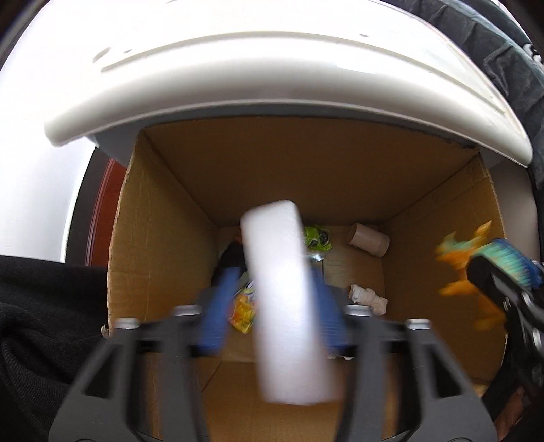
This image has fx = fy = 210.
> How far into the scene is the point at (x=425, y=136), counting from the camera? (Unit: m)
0.137 m
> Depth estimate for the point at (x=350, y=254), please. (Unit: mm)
396 mm
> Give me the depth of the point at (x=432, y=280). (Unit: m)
0.240 m
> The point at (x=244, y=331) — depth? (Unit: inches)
12.7 in
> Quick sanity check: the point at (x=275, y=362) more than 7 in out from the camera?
no
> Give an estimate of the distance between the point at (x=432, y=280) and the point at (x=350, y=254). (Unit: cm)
18.1 cm
